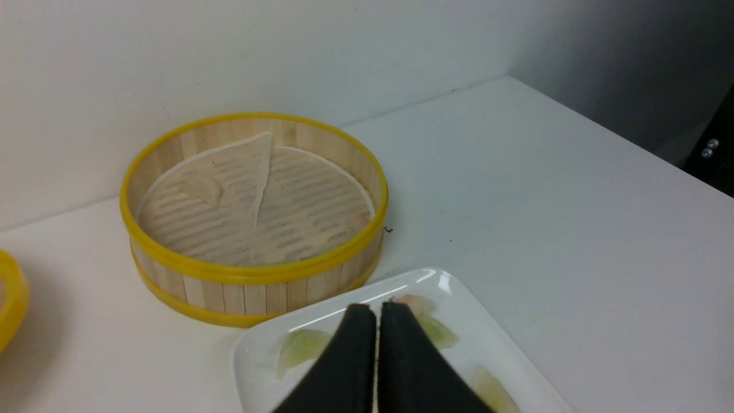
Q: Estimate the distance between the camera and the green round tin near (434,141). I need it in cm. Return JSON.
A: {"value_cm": null}
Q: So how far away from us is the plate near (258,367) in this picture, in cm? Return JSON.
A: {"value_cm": 42.0}
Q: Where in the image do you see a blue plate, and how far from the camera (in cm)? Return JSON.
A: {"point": null, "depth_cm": null}
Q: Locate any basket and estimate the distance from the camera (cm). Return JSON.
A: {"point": [252, 295], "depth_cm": 43.5}
